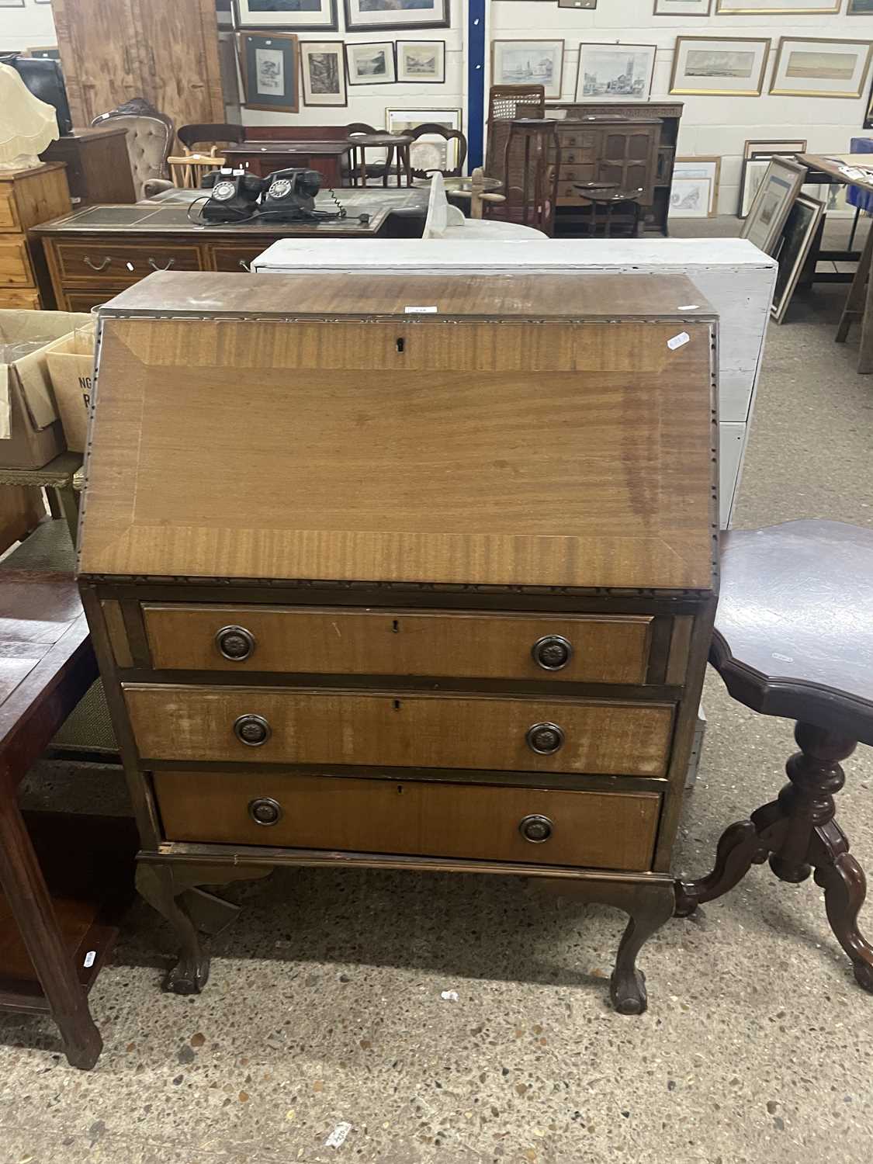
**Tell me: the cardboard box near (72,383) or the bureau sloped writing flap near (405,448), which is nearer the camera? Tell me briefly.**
The bureau sloped writing flap.

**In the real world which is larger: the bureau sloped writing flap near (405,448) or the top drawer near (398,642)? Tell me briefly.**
In real life, the bureau sloped writing flap.

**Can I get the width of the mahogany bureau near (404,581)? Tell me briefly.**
Just about 0.77 m.

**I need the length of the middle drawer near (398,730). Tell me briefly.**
around 0.69 m

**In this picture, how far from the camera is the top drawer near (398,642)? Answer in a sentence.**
The camera is 1.42 m from the top drawer near (398,642).

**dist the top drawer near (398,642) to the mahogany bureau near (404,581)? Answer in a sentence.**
I'd say 0.09 m.

